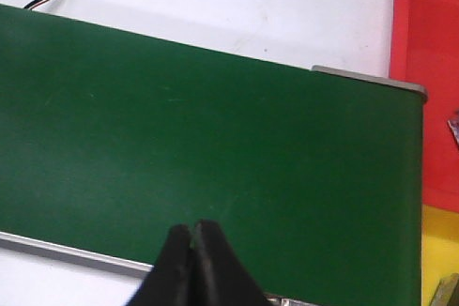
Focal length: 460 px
Q1. Aligning with the red tray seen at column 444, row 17. Lateral correction? Vertical correction in inches?
A1. 8.7 inches right and 0.9 inches up, roughly.

Q2. For this image, determine the depth of the red tray. Give it in inches.
A2. Maybe 16.6 inches.

